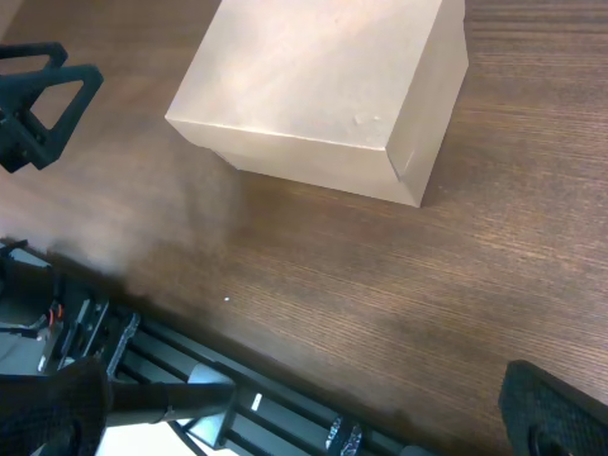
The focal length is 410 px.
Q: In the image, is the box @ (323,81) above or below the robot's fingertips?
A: Above
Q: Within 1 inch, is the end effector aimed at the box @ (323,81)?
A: Nope
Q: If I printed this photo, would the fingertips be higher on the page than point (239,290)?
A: Nope
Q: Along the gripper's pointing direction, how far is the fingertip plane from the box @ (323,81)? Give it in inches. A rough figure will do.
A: About 8 inches
